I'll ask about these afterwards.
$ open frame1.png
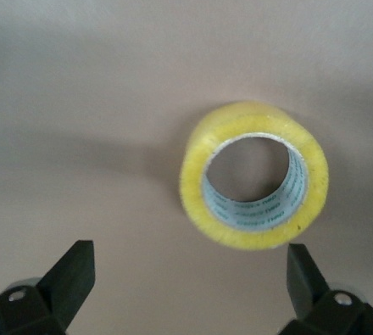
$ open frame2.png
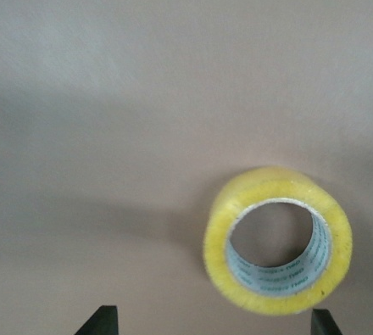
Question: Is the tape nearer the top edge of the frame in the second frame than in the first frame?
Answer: no

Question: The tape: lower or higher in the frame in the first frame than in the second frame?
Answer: higher

